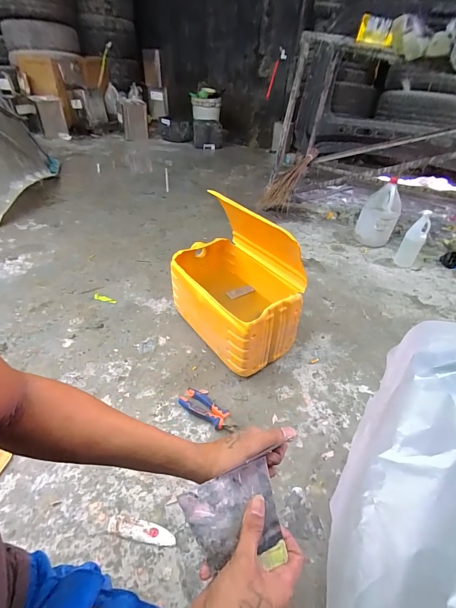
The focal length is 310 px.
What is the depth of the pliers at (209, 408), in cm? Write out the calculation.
Opposite edges: (185, 392), (235, 428)
True span across the view ≈ 16.2 cm
Apparent span = √((235 - 185)² + (428 - 392)²) = 62 px
Distance = focal length × true span / apparent span = 310 × 16.2 / 62 = 81.0 cm
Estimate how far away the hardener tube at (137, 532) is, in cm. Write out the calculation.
Opposite edges: (109, 521), (175, 542)
True span across the view ≈ 13.9 cm
Apparent span = √((175 - 109)² + (542 - 521)²) = 69 px
Distance = focal length × true span / apparent span = 310 × 13.9 / 69 = 62.4 cm
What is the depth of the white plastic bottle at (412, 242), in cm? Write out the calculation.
Opposite edges: (429, 210), (400, 267)
True span across the view ≈ 29.3 cm
Apparent span = √((429 - 400)² + (267 - 210)²) = 64 px
Distance = focal length × true span / apparent span = 310 × 29.3 / 64 = 141.9 cm
